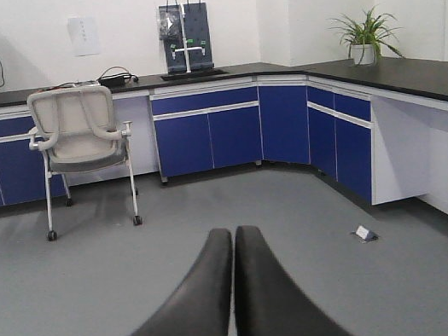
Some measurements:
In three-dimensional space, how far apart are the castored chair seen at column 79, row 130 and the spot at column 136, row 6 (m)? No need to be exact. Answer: About 1.45 meters
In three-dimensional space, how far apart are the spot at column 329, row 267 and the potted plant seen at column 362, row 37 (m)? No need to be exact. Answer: About 1.55 meters
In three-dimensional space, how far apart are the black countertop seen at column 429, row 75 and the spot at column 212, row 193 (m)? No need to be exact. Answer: About 1.48 meters
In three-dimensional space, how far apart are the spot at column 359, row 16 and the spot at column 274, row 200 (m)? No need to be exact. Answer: About 1.55 meters
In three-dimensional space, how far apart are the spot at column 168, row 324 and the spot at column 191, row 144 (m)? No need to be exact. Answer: About 2.98 meters
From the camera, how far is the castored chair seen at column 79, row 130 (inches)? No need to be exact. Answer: About 91 inches
